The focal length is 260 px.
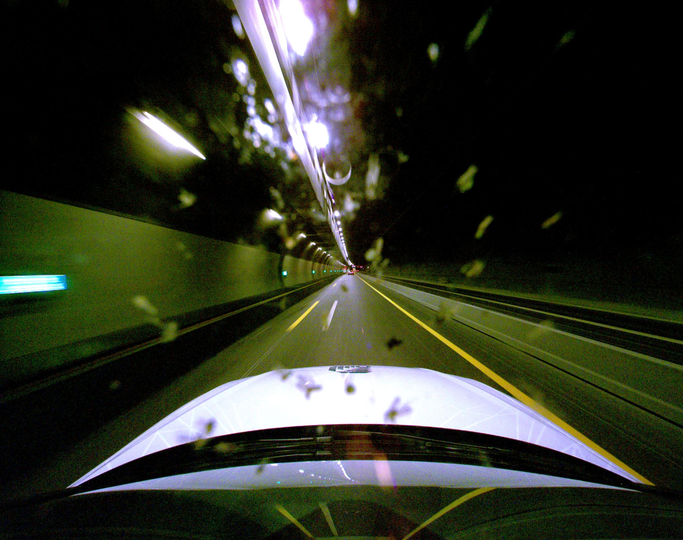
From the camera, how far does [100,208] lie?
249 inches

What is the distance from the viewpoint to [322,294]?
16.2 meters

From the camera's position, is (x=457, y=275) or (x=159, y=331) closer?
(x=159, y=331)

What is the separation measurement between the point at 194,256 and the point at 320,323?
652 cm

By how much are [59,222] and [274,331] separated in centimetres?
508

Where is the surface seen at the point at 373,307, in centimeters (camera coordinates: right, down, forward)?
(128, 147, 1028)

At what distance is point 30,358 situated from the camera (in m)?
4.67

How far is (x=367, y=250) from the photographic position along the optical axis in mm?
76292

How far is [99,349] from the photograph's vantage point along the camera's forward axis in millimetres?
4972

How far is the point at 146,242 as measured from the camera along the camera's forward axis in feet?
26.1

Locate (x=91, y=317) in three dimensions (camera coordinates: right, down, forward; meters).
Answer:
(-5.91, 1.11, 6.20)

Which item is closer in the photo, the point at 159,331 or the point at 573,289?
the point at 159,331

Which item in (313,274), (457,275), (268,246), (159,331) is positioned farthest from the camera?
(313,274)

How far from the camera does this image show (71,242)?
588 centimetres

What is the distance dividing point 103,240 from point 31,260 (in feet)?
4.94

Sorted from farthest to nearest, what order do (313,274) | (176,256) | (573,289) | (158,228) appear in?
(313,274) → (573,289) → (176,256) → (158,228)

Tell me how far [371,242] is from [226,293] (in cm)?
4707

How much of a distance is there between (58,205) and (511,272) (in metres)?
20.2

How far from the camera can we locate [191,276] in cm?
1035

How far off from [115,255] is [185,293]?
3.09 m

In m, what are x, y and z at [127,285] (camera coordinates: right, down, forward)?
(-6.02, 0.43, 7.34)

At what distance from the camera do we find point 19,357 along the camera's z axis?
468cm

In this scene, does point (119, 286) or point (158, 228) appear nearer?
point (119, 286)
